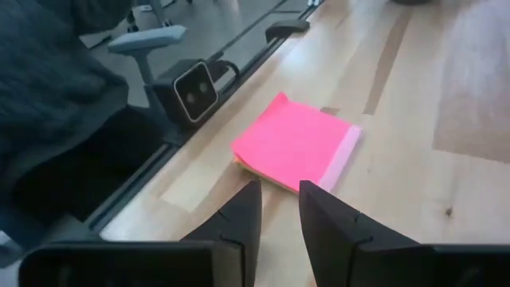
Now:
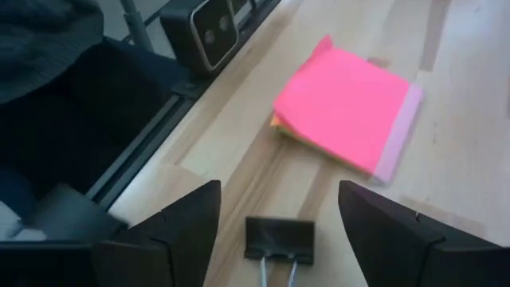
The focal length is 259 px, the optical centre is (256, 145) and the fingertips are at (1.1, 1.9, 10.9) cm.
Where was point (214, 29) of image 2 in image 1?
[194, 91]
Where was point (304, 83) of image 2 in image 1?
[260, 128]
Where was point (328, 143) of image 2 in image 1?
[275, 173]
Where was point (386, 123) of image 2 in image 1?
[327, 157]
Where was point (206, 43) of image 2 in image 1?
[188, 102]
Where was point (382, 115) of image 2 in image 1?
[323, 150]
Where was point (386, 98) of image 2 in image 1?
[328, 137]
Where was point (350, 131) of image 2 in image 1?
[294, 164]
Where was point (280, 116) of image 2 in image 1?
[238, 154]
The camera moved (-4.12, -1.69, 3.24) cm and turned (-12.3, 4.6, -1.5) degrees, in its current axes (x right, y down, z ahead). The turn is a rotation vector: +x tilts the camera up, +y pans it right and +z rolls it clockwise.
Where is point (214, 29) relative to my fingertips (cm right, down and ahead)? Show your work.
In image 1: (194, 91)
Lens distortion: small
Without the rotation = (194, 91) rotated by (12.3, -4.6, 1.5) degrees = (168, 25)
Disparity in x = 168 - 214 = -46 px
Pixels from centre = 168 - 256 = -88 px
Depth = (focal length * move right - pixels from centre * move ahead) / disparity = (259 * (-4.12) - (-88) * 3.24) / (-46) = (-1067.08 - (-285.12)) / (-46) = -781.96 / (-46) = 17.0 cm
Right of the camera = (x - centre x) * depth / focal length = (214 - 256) * 17.0 / 259 = -2.8 cm
Down from the camera = (y - centre y) * depth / focal length = (29 - 145) * 17.0 / 259 = -7.6 cm
From the fingertips = (right, down, depth) - fingertips = (-2.8, -7.6, 17.0) - (1.1, 1.9, 10.9) = (-3.9, -9.5, 6.1) cm
Is that point where the fingertips would close? no
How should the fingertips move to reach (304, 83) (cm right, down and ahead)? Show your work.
In image 1: (260, 128)
Lens distortion: small
Without the rotation = (260, 128) rotated by (12.3, -4.6, 1.5) degrees = (240, 70)
Disparity in x = 240 - 304 = -64 px
Pixels from centre = 240 - 256 = -16 px
Depth = (focal length * move right - pixels from centre * move ahead) / disparity = (259 * (-4.12) - (-16) * 3.24) / (-64) = (-1067.08 - (-51.84)) / (-64) = -1015.24 / (-64) = 15.9 cm
Right of the camera = (x - centre x) * depth / focal length = (304 - 256) * 15.9 / 259 = 2.9 cm
Down from the camera = (y - centre y) * depth / focal length = (83 - 145) * 15.9 / 259 = -3.8 cm
From the fingertips = (right, down, depth) - fingertips = (2.9, -3.8, 15.9) - (1.1, 1.9, 10.9) = (1.8, -5.7, 5.0) cm
Is that point where the fingertips would close? no
